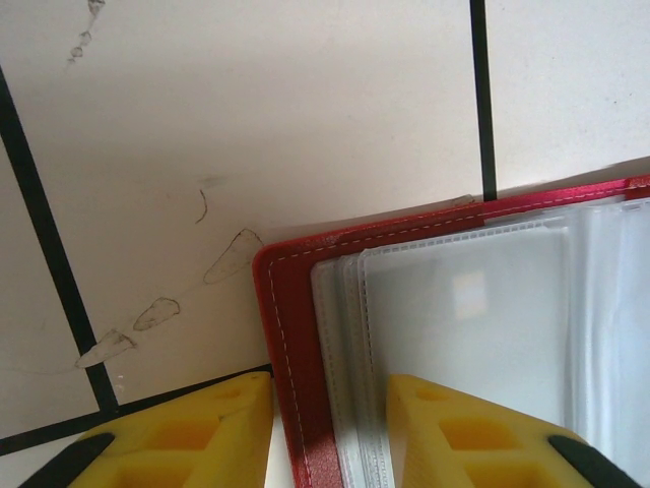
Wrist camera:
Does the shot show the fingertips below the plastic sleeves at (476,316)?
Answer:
Yes.
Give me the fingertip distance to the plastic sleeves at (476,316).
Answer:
About 4.1 centimetres straight-line.
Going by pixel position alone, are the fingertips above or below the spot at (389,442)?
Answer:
In the picture, the fingertips are above the spot at (389,442).
